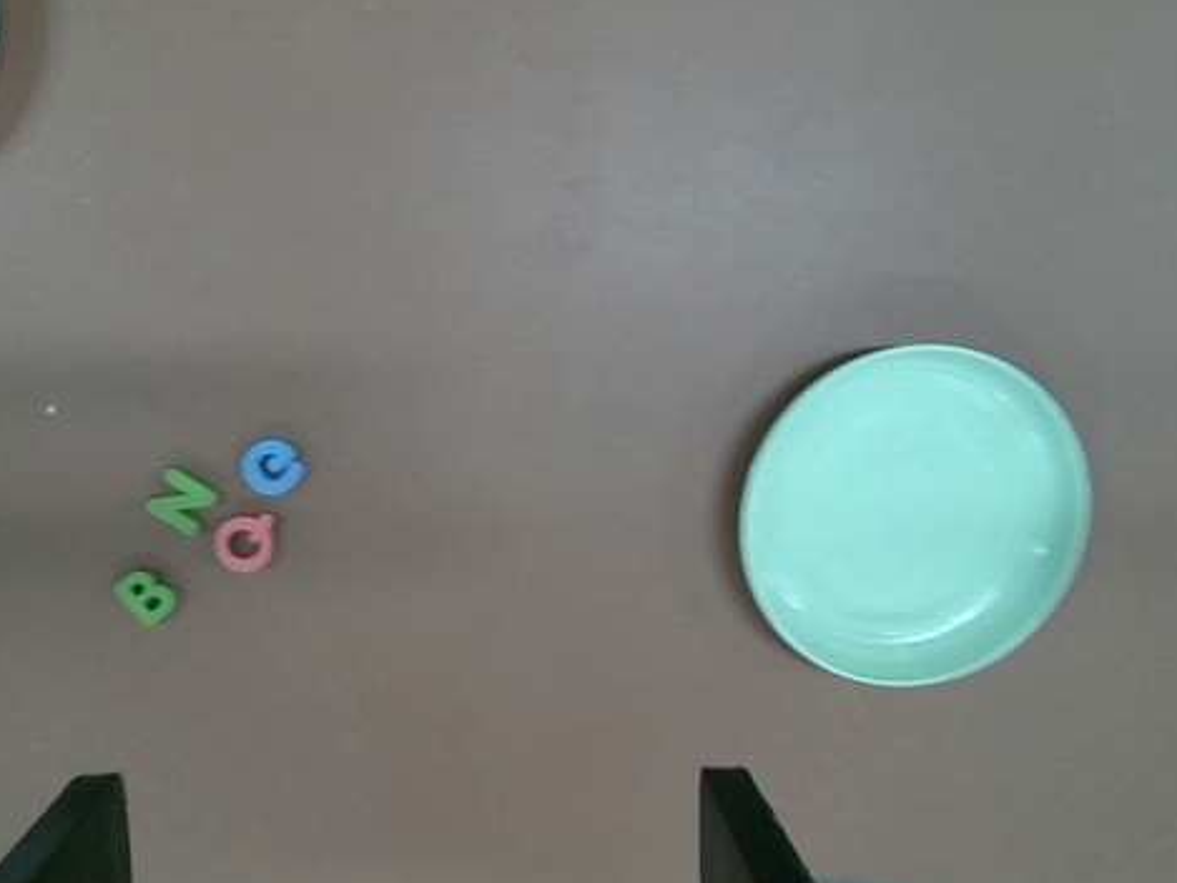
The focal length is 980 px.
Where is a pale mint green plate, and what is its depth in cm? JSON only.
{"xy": [914, 507], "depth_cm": 56.6}
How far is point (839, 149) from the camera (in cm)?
53.5
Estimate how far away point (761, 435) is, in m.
0.56
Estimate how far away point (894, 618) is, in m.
0.57
